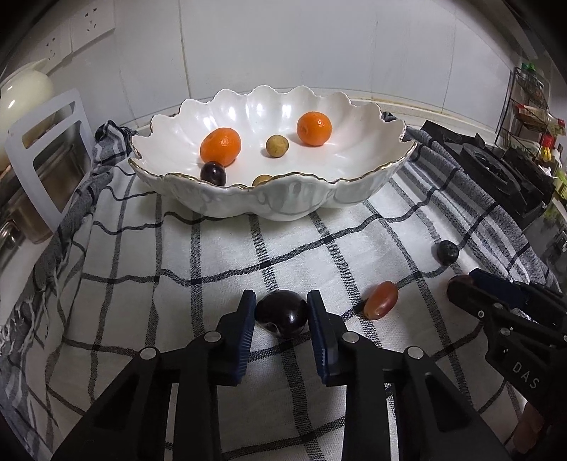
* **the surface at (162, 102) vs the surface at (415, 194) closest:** The surface at (415, 194)
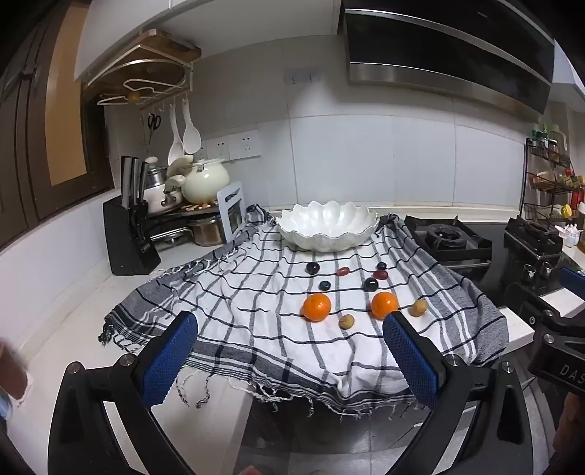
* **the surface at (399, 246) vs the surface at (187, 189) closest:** The surface at (399, 246)
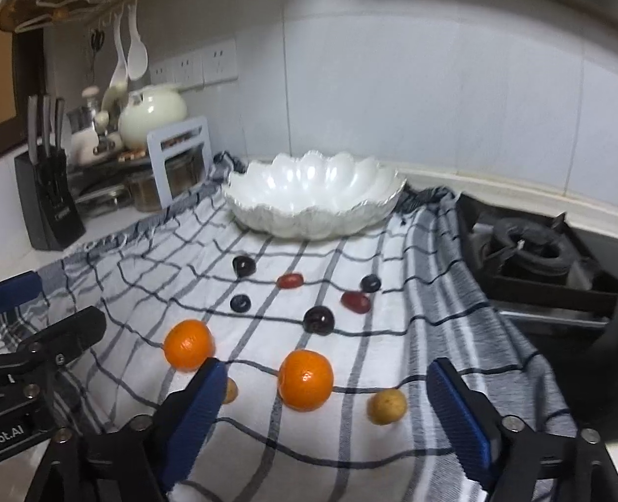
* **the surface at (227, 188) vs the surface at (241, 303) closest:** The surface at (241, 303)
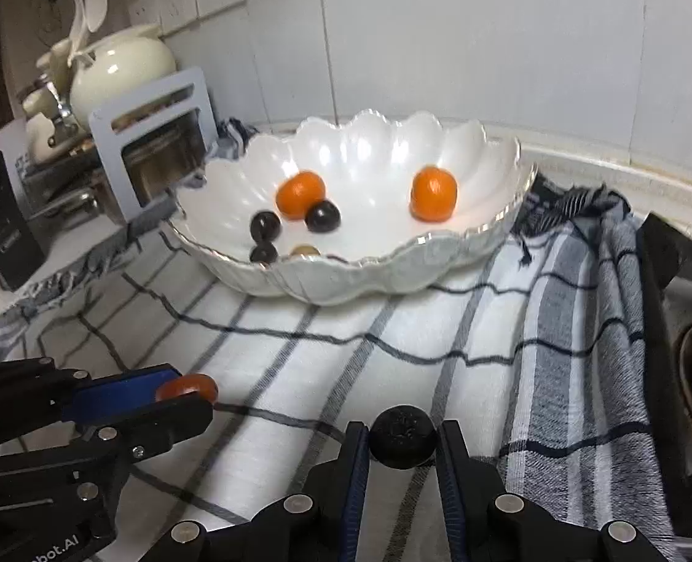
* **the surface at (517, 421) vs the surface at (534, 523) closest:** The surface at (534, 523)
